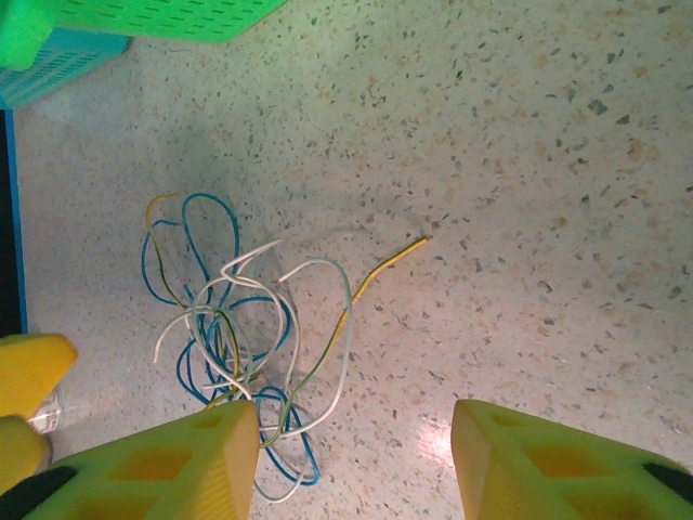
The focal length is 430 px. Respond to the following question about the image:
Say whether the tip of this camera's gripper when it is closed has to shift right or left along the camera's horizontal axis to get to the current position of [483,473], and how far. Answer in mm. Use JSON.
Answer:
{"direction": "right", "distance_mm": 22}

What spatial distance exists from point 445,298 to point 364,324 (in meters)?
0.039

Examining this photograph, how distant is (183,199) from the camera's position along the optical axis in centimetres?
25.9

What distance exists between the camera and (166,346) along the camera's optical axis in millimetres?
286

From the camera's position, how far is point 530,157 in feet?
0.418

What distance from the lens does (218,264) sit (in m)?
0.239

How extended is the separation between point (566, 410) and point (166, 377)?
0.253 m

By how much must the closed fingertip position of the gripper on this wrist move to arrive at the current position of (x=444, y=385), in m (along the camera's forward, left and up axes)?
(0.058, -0.033, -0.009)

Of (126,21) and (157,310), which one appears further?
(157,310)

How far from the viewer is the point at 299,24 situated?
0.186 meters

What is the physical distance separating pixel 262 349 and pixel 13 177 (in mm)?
551

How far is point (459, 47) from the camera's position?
0.139 meters

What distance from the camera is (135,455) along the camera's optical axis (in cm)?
7.0

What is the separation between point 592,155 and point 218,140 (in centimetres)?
18.4

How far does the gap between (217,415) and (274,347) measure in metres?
0.118

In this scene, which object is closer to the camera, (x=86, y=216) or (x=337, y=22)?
(x=337, y=22)

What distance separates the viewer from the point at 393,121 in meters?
0.158

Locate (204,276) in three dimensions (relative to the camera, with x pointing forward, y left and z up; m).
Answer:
(0.248, 0.084, -0.007)

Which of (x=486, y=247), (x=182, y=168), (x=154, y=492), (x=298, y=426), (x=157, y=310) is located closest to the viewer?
(x=154, y=492)

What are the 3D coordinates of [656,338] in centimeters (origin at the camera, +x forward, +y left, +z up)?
(11.0, -8.1, -1.9)

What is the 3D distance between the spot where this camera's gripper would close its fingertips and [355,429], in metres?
0.094

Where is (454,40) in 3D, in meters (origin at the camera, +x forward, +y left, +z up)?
(0.140, -0.035, 0.074)

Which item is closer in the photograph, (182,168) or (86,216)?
(182,168)

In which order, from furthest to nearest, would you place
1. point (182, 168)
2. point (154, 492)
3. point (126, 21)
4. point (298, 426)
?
point (182, 168) > point (298, 426) > point (126, 21) > point (154, 492)

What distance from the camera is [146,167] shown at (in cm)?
28.8

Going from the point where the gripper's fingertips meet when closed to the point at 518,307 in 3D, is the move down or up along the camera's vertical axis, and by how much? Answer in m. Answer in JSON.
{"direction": "up", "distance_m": 0.021}

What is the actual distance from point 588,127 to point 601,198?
2.0 centimetres
